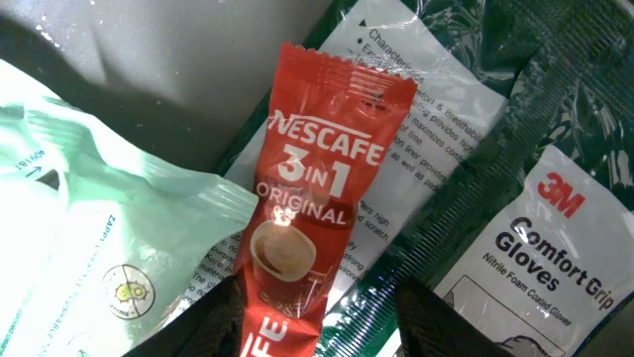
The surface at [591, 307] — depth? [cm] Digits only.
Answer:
10.5
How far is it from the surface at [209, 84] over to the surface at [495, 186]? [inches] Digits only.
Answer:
3.4
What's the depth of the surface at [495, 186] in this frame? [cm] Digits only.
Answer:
9.5
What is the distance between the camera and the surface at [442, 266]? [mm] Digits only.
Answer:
97
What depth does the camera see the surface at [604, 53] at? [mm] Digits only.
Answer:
94
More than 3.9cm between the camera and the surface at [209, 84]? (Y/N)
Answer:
Y
